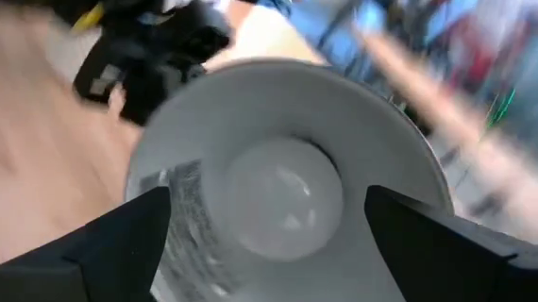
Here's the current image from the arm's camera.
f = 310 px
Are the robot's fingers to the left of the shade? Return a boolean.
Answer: False
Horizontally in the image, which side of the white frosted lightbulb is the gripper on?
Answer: Left.
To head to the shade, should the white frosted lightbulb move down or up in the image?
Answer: Up.
